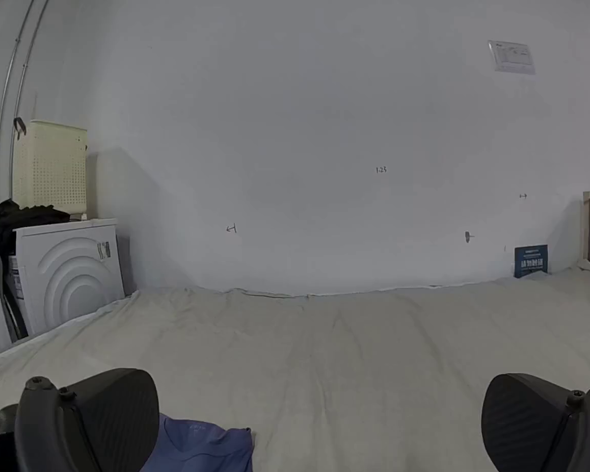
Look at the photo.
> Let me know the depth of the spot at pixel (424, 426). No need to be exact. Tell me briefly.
328 mm or so.
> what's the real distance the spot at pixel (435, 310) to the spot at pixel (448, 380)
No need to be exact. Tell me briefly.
Close to 373 mm.
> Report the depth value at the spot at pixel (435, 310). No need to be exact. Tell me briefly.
Roughly 764 mm.
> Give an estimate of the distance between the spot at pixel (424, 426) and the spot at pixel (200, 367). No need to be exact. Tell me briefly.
About 444 mm, straight-line.
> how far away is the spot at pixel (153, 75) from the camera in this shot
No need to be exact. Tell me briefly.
Roughly 1293 mm.
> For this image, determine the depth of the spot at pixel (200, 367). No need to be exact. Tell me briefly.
Around 559 mm.
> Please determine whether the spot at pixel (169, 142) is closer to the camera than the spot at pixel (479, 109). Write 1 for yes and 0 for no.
0
